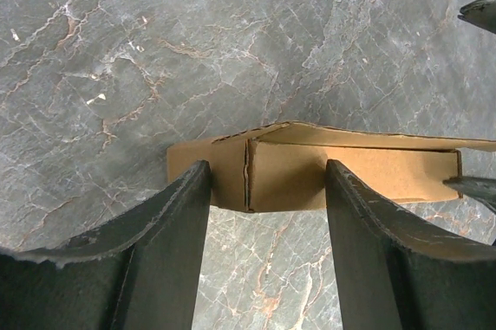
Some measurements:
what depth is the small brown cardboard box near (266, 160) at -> Its depth is about 5.2 inches.
